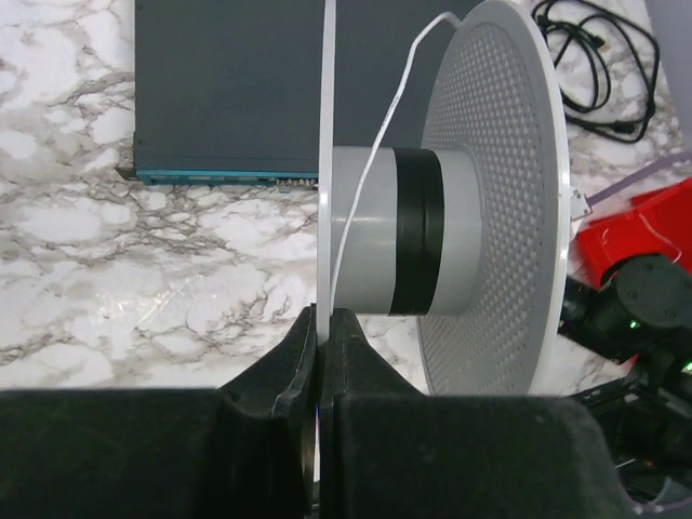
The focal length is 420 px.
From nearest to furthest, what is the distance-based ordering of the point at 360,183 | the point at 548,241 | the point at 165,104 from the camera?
1. the point at 548,241
2. the point at 360,183
3. the point at 165,104

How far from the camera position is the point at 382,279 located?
0.17m

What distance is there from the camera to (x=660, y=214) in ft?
2.09

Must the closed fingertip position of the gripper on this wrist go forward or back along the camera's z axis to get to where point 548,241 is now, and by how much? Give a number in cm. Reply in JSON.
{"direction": "back", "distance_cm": 3.1}

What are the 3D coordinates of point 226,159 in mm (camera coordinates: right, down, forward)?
(-135, -116, 467)

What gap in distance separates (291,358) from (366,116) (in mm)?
464

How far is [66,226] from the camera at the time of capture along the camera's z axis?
0.46 metres

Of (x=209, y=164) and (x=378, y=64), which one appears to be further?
(x=378, y=64)

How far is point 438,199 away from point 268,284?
36.5 cm

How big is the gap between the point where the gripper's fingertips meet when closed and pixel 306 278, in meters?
0.37

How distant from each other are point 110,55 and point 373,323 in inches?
17.60

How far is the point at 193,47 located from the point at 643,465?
0.80m

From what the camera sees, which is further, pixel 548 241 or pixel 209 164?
pixel 209 164

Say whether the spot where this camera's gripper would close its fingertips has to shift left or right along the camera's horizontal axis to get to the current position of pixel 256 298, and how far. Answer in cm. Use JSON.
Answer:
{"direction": "left", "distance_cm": 10.2}

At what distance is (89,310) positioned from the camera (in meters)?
0.46

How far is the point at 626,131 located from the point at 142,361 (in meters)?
0.76

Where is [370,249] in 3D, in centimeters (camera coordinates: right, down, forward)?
(0.9, -0.6, 16.9)

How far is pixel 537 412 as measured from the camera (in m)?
0.03

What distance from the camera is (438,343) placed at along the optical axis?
204 millimetres

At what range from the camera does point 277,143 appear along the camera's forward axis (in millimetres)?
483

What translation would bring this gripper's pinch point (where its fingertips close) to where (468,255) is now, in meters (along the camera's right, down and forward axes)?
(0.054, -0.022, 0.018)

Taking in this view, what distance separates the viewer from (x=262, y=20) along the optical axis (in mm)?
495

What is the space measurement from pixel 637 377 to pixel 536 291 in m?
0.33

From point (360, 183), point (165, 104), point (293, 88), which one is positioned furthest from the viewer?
point (293, 88)

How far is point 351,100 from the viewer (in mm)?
511

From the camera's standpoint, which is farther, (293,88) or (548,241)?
(293,88)

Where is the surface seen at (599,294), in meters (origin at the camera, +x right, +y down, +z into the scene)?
(0.212, 0.025, 0.356)
